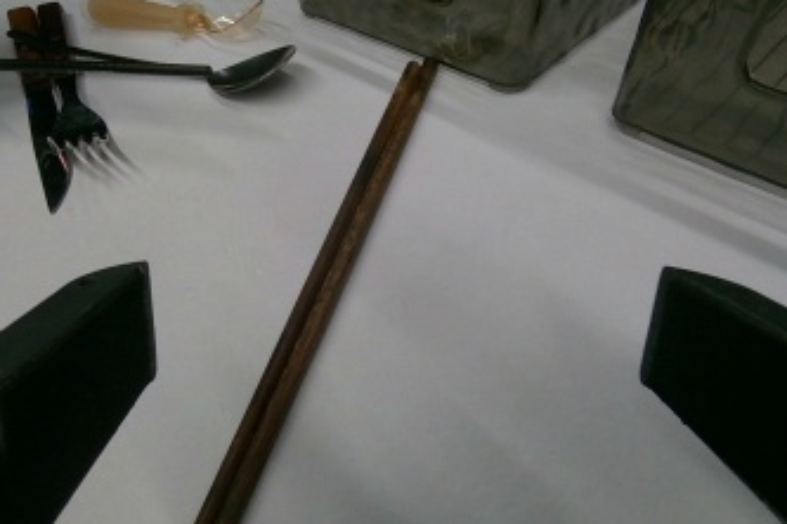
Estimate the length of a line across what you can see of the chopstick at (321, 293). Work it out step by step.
True span: about 1.2 cm
Endpoints: (303, 285), (337, 301)
Span in the image = sqrt((337 - 303)^2 + (301 - 285)^2) = 38 px
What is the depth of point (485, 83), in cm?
22.9
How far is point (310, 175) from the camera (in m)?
0.20
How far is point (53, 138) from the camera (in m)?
0.24
